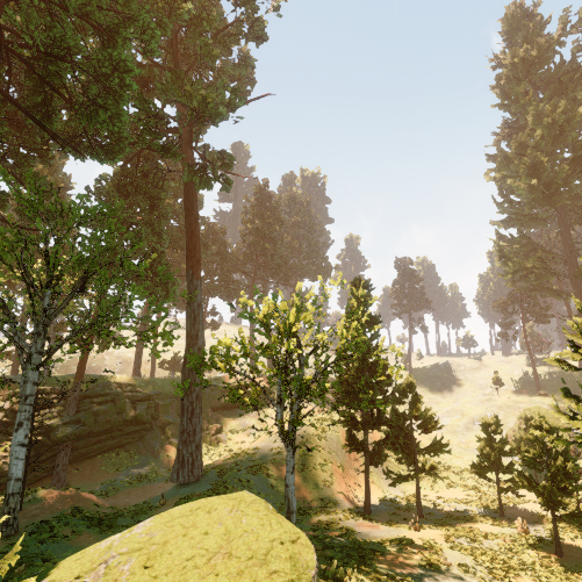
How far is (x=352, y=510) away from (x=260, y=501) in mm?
20213

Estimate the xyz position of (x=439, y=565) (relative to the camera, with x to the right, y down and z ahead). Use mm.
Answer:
(5590, 10265, 13432)

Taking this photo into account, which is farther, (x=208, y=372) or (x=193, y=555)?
(x=208, y=372)

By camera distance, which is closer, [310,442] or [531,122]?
[310,442]

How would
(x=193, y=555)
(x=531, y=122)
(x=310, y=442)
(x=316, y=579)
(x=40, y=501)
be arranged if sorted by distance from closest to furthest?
1. (x=316, y=579)
2. (x=193, y=555)
3. (x=40, y=501)
4. (x=310, y=442)
5. (x=531, y=122)

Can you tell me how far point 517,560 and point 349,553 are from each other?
27.4 feet

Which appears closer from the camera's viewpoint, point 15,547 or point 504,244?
point 15,547

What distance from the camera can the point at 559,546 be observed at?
53.7ft

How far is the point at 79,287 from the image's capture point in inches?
772

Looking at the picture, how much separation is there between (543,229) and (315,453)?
65.6 meters

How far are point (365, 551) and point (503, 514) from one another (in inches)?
573

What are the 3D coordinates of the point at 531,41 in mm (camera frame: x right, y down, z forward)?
(39571, -41013, 58084)

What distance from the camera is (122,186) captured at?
33205 mm

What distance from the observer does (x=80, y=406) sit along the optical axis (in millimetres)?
31547

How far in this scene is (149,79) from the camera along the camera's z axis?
31366 mm

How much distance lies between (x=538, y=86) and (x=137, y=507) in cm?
7603

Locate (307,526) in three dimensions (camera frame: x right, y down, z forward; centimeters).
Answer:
(93, 1259, 1977)

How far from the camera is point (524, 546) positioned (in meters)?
17.0

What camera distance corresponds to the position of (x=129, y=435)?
33.4 meters

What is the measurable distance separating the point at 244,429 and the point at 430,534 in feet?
73.2

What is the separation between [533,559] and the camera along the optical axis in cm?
1585

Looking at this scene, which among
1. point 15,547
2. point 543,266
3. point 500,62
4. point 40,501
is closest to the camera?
point 15,547

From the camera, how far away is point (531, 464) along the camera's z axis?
695 inches
